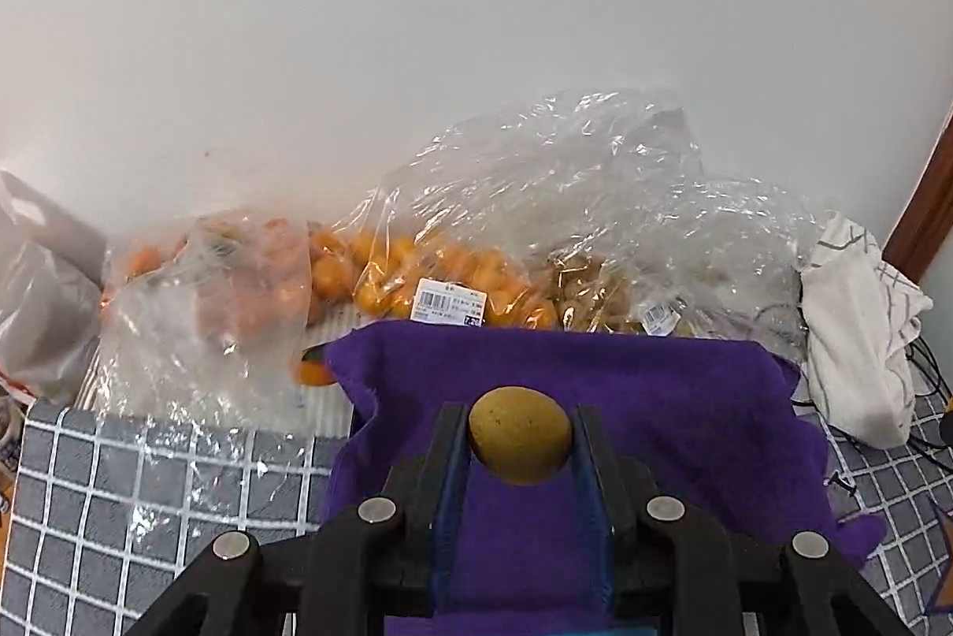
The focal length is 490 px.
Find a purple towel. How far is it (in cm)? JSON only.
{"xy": [707, 414], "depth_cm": 36.7}
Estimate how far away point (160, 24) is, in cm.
28.0
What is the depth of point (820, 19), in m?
0.354
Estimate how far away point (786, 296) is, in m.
0.474
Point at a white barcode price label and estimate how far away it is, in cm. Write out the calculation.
Pixel: (436, 303)
Endpoints: (414, 298), (483, 310)
Size in pixels = sqrt((483 - 414)**2 + (310 - 298)**2) = 70 px
True size ~ 5.7 cm
Distance = focal length * true size / size in pixels = 490 * 5.7 / 70 = 39.9 cm
